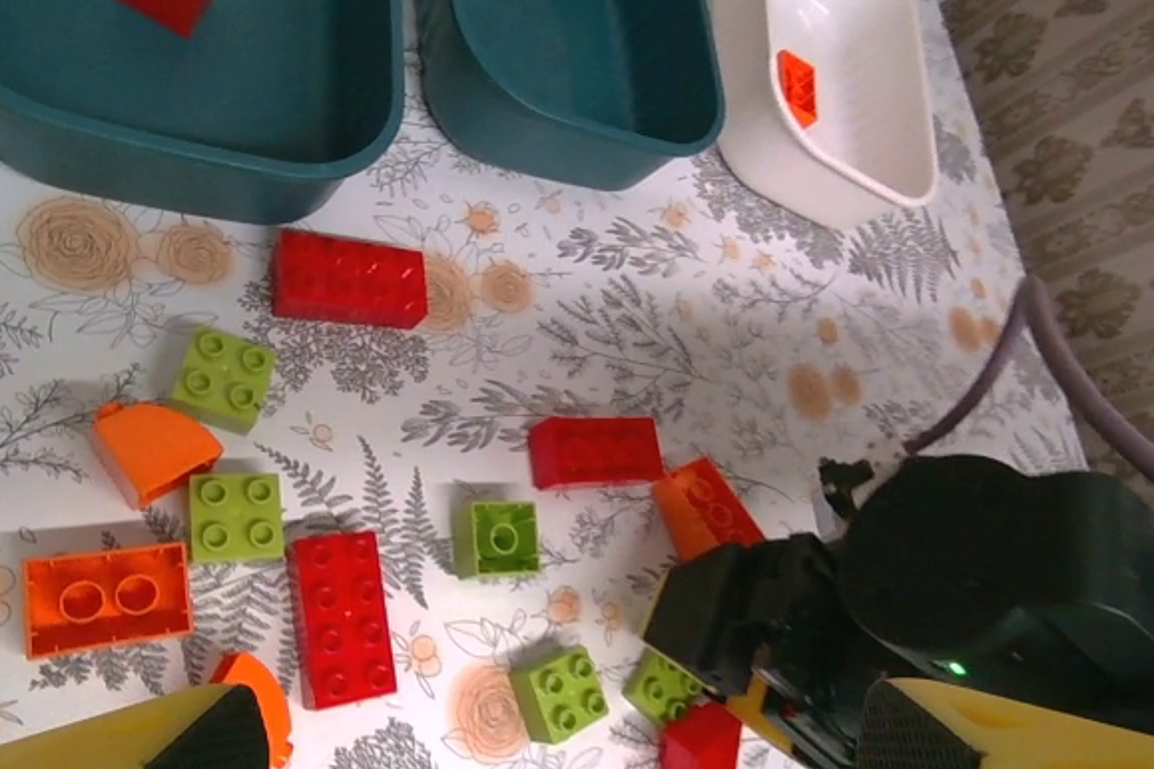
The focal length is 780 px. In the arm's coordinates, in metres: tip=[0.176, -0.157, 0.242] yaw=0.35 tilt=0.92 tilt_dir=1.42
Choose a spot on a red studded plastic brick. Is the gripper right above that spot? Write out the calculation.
Red studded plastic brick: at (337, 281)
Spot straight below the gripper: (220, 705)
Gap right in the image: about 0.024 m
Gap up in the image: about 0.169 m
Image right, in the arm's axes = (cos(yaw), sin(yaw)) = (cos(0.35), sin(0.35)) = (0.939, 0.343)
Image up, in the arm's axes = (-sin(yaw), cos(yaw)) = (-0.343, 0.939)
Move = gap right * image right + gap up * image up = 0.024 * (0.939, 0.343) + 0.169 * (-0.343, 0.939) = (-0.035, 0.167) m
Goal = tip + move = (0.176, -0.157) + (-0.035, 0.167) = (0.141, 0.010) m
Length of the move = sqrt((-0.035)^2 + 0.167^2) = 0.171 m
Lined up (within 0.02 m)? 0.171 >= 0.02, so no
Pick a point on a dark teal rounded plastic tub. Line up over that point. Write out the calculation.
Dark teal rounded plastic tub: at (242, 122)
Spot straight below the gripper: (220, 705)
Gap right in the image: about -0.021 m (measured in the arm's xy plane; from this camera angle, the point appears right of the landing spot)
Gap up in the image: about 0.243 m
Image right, in the arm's axes = (cos(yaw), sin(yaw)) = (cos(0.35), sin(0.35)) = (0.939, 0.343)
Image up, in the arm's axes = (-sin(yaw), cos(yaw)) = (-0.343, 0.939)
Move = gap right * image right + gap up * image up = -0.021 * (0.939, 0.343) + 0.243 * (-0.343, 0.939) = (-0.103, 0.221) m
Goal = tip + move = (0.176, -0.157) + (-0.103, 0.221) = (0.073, 0.064) m
Length of the move = sqrt((-0.103)^2 + 0.221^2) = 0.244 m
Lined up before the move (within 0.02 m)? 0.244 >= 0.02, so no
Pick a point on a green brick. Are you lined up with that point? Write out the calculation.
Green brick: at (561, 696)
Spot straight below the gripper: (220, 705)
Gap right in the image: about 0.134 m
Gap up in the image: about 0.001 m
Image right, in the arm's axes = (cos(yaw), sin(yaw)) = (cos(0.35), sin(0.35)) = (0.939, 0.343)
Image up, in the arm's axes = (-sin(yaw), cos(yaw)) = (-0.343, 0.939)
Move = gap right * image right + gap up * image up = 0.134 * (0.939, 0.343) + 0.001 * (-0.343, 0.939) = (0.125, 0.047) m
Goal = tip + move = (0.176, -0.157) + (0.125, 0.047) = (0.301, -0.110) m
Length of the move = sqrt(0.125^2 + 0.047^2) = 0.134 m
Lined up (within 0.02 m)? 0.134 >= 0.02, so no
